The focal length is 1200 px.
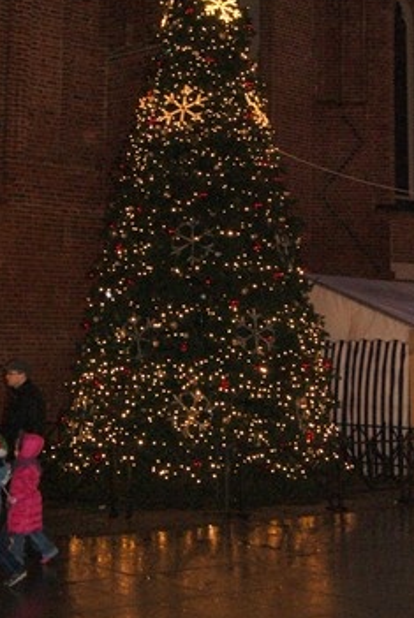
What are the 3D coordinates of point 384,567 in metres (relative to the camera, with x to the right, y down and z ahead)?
(1.44, 2.09, 9.92)

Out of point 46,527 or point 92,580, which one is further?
point 46,527

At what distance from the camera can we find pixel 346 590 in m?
9.01

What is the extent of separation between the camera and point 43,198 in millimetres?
17096

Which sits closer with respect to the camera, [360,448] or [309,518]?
[309,518]

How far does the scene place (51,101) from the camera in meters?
17.3

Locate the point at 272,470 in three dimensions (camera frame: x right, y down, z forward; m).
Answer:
(0.74, 1.81, 13.69)

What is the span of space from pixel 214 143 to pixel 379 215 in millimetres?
7618

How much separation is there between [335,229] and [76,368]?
7.79 meters

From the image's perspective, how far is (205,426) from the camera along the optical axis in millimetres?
13347

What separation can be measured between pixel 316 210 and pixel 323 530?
31.6 feet

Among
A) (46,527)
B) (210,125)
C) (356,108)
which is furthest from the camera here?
(356,108)

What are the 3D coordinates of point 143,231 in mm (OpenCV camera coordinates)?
(-752, -919, 14165)

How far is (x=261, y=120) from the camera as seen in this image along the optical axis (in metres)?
14.6

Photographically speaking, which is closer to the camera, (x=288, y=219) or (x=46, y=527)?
(x=46, y=527)

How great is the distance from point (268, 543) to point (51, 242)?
721 centimetres

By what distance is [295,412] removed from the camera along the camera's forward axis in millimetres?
13812

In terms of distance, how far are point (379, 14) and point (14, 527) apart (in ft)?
48.3

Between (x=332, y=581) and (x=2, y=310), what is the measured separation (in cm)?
835

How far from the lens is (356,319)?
17.2 m

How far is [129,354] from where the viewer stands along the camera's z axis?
1380 centimetres

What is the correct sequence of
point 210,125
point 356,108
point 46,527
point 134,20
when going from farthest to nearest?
point 356,108 > point 134,20 > point 210,125 > point 46,527

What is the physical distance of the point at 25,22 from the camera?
17.1 m
